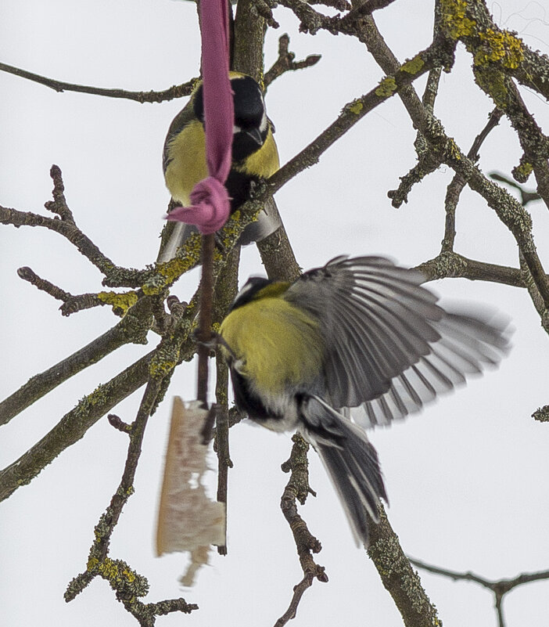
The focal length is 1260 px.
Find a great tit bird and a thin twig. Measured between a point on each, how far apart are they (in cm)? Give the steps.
Great tit bird: at (350, 362), depth: about 50.4 cm
Thin twig: at (206, 318), depth: about 41.2 cm
Difference in the image plane: about 5.6 cm
Depth difference = 50.4 - 41.2 = 9.2 cm
Straight-line distance = sqrt(difference in the image plane^2 + depth difference^2) = sqrt(5.6^2 + 9.2^2) = 10.8 cm
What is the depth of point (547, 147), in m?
0.457
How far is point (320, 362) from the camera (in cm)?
52.2
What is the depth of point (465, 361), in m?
0.481
